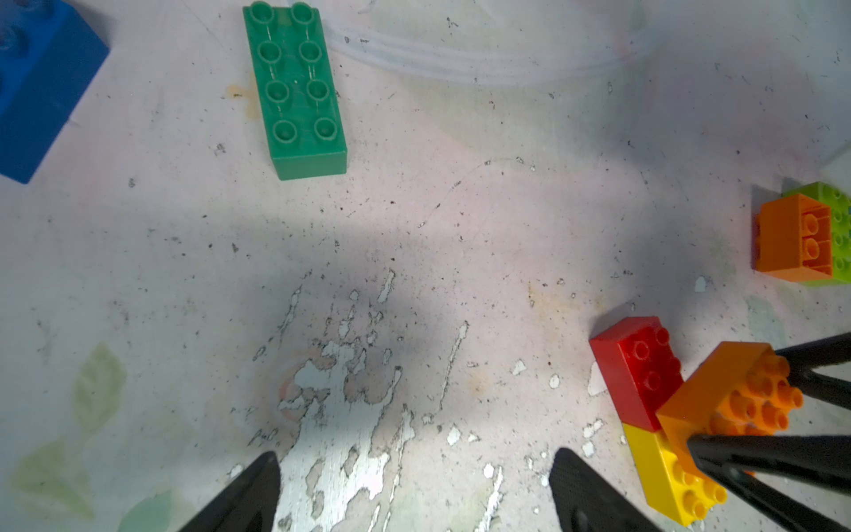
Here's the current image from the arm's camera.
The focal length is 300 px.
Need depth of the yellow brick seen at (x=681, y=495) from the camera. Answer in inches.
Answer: around 6.0 inches
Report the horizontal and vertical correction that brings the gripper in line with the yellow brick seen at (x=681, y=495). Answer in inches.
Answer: right: 5.4 inches / down: 2.8 inches
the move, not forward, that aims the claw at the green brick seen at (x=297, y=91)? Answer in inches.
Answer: left: 2.0 inches / up: 3.9 inches
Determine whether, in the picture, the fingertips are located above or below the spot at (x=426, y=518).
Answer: above
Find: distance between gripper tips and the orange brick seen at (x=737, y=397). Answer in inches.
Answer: around 5.7 inches
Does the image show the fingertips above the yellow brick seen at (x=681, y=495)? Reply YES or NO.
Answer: YES
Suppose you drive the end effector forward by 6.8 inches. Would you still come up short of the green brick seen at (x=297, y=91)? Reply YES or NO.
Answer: NO
